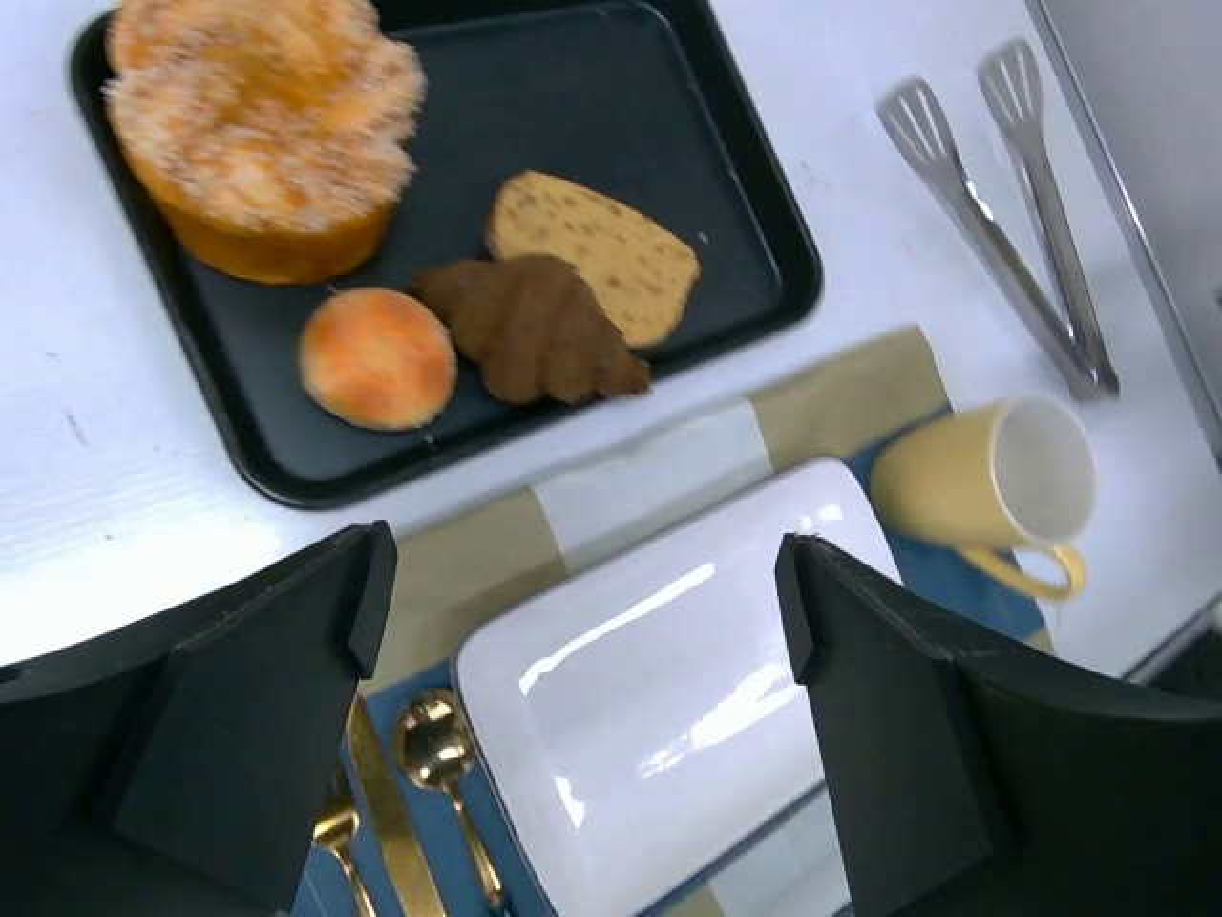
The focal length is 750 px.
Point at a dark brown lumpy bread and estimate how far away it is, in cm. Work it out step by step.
Pixel: (524, 316)
Opposite edges: (481, 371), (589, 289)
Size in the image = sqrt((589 - 481)^2 + (371 - 289)^2) = 136 px
Actual size ≈ 6.2 cm
Distance from the camera = focal length * actual size / size in the image = 750 * 6.2 / 136 = 34.2 cm
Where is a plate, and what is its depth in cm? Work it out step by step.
Pixel: (638, 711)
Opposite edges: (632, 551), (766, 819)
Size in the image = sqrt((766 - 632)^2 + (819 - 551)^2) = 300 px
Actual size ≈ 15.0 cm
Distance from the camera = focal length * actual size / size in the image = 750 * 15.0 / 300 = 37.5 cm
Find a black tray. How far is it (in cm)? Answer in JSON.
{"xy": [613, 96], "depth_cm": 44.1}
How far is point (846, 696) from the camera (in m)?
0.115
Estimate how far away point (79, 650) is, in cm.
8.6
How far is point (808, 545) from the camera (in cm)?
14.1
